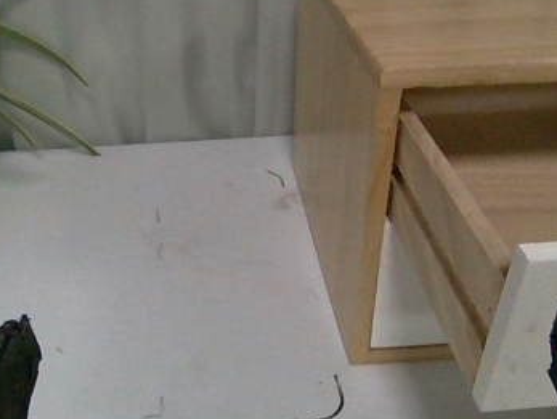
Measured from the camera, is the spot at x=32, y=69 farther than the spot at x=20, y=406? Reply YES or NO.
YES.
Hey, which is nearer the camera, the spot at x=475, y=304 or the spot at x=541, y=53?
spot at x=475, y=304
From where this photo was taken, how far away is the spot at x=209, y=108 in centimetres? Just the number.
66.4
